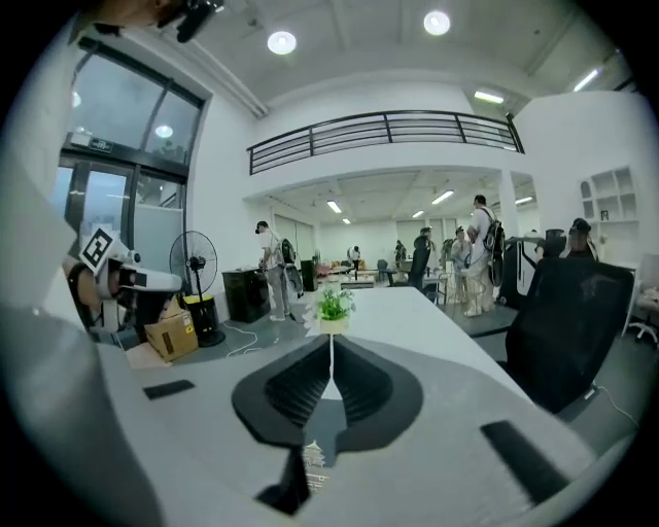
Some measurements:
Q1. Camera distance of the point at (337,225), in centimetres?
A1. 594.4

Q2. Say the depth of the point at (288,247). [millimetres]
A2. 2387

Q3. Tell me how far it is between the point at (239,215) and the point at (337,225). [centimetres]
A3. 370.1

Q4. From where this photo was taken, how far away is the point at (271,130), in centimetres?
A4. 300.6

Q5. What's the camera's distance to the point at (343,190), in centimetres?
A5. 380.2

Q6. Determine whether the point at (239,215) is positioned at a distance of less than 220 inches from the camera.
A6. yes

